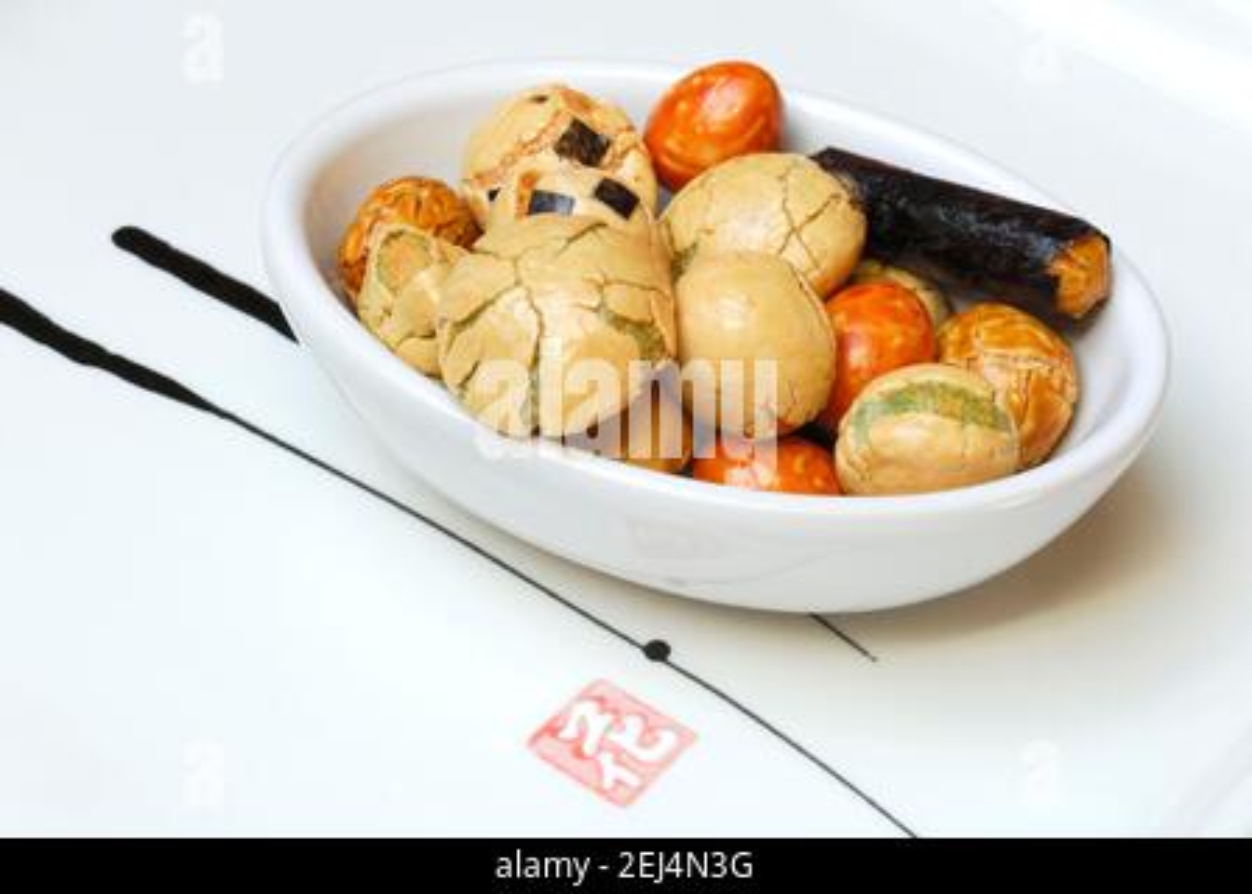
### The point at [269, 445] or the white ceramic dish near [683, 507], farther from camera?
the point at [269, 445]

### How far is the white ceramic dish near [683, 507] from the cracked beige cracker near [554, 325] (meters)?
0.028 meters

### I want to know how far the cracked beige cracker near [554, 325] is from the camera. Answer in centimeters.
32.7 centimeters

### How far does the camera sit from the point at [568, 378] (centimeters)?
32.5 centimeters

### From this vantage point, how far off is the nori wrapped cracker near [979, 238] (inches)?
14.5 inches

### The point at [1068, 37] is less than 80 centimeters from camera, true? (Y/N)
Y

